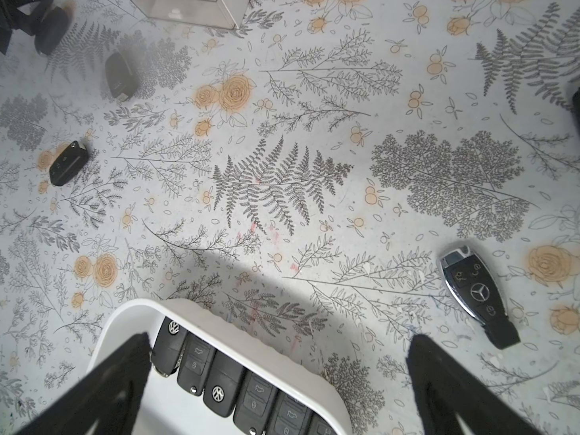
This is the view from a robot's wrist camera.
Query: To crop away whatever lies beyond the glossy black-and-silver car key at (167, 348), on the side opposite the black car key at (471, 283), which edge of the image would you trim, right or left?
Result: Left.
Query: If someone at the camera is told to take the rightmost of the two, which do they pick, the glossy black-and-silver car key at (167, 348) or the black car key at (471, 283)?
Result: The black car key.
